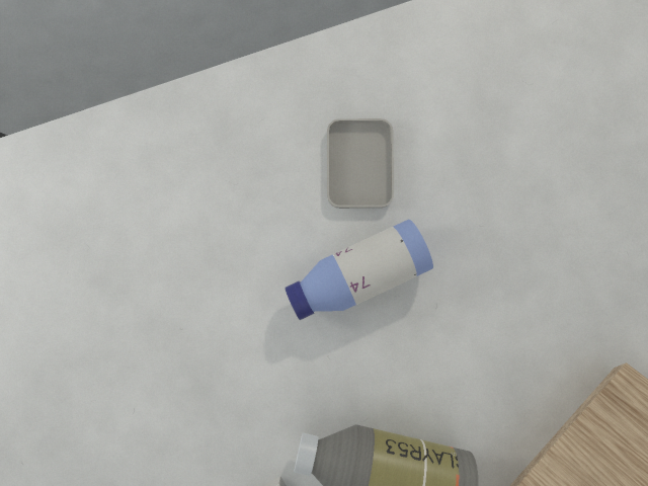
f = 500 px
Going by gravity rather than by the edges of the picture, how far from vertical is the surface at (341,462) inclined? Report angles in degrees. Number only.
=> 52
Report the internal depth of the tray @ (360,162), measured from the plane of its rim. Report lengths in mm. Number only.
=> 8
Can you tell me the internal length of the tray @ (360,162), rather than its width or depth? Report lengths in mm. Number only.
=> 74
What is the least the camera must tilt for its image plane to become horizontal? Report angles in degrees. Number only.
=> 3
